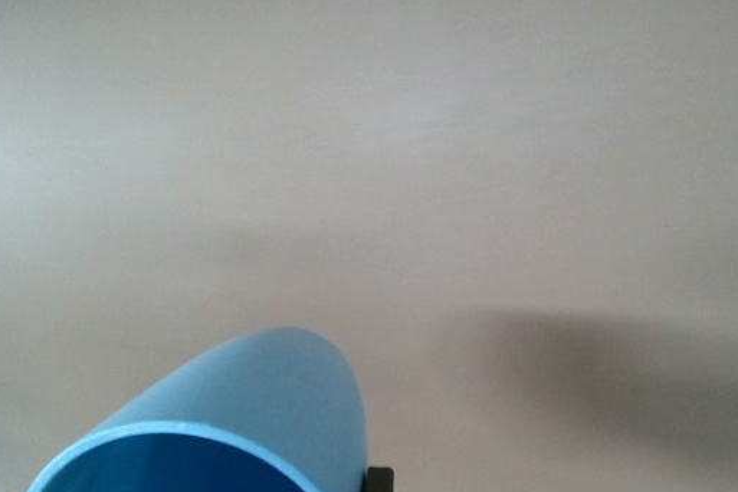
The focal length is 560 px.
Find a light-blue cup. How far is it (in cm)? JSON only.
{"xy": [245, 440], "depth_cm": 11.2}
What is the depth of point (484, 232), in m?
0.34
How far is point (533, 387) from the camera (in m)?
0.34
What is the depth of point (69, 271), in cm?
52.0
